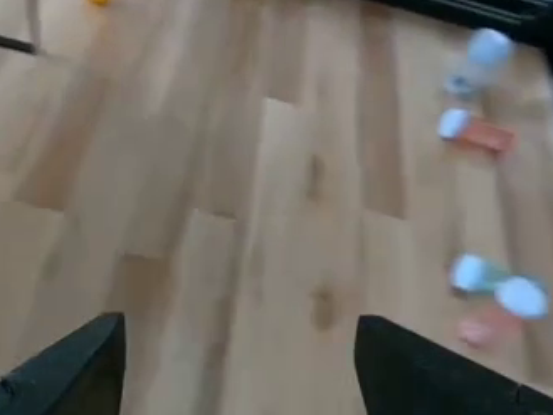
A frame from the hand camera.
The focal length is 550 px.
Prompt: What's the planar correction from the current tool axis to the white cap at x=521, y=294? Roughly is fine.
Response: 0.20 m to the right, 0.09 m down

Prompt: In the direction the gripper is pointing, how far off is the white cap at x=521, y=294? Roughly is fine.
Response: around 0.22 m

